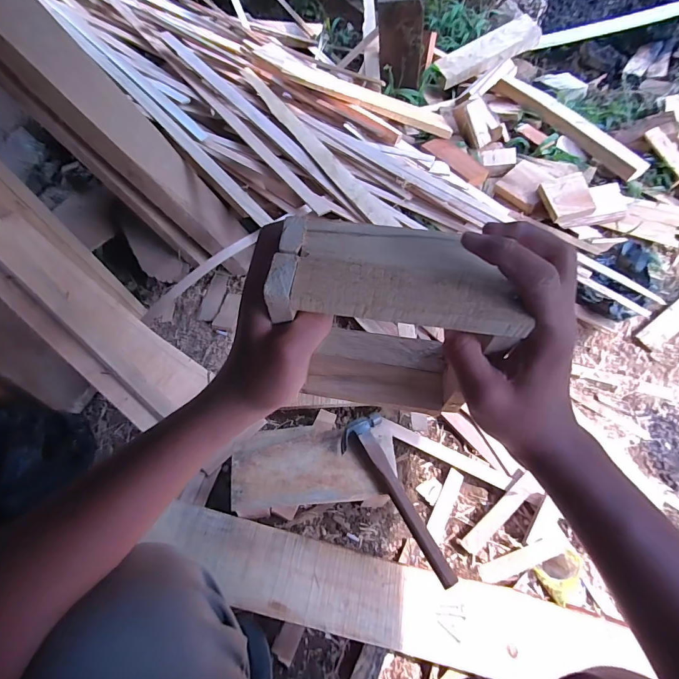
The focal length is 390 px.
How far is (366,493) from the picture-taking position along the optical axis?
2.065 feet

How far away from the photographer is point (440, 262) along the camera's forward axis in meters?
0.238

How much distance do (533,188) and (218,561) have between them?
1135mm

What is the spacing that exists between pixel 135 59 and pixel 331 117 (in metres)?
0.526

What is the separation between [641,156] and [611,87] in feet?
1.012

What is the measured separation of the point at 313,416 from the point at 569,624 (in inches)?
21.39

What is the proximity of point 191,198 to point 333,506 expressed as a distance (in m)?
0.753

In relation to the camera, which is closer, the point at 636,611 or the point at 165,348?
the point at 636,611

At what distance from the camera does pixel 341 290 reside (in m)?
0.222

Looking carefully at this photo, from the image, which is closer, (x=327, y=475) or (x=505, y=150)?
(x=327, y=475)

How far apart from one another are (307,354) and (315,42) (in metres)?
1.525

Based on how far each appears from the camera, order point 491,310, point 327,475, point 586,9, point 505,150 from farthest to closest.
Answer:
point 586,9
point 505,150
point 327,475
point 491,310

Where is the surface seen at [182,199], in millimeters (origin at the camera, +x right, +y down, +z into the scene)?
(-364, -325, 894)

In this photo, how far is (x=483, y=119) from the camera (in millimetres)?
1081

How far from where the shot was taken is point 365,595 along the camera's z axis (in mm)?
623

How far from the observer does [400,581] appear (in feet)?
2.106

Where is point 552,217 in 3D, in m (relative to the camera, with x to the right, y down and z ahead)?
(0.554, -0.318, 1.009)

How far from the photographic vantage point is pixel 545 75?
124.7 centimetres

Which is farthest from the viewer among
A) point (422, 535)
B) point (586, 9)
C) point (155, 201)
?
point (586, 9)

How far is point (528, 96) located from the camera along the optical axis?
3.808 ft

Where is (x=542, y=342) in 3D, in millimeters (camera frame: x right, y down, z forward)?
(115, 2, 221)

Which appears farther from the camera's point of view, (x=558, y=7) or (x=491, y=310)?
(x=558, y=7)

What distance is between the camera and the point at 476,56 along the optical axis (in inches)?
47.72
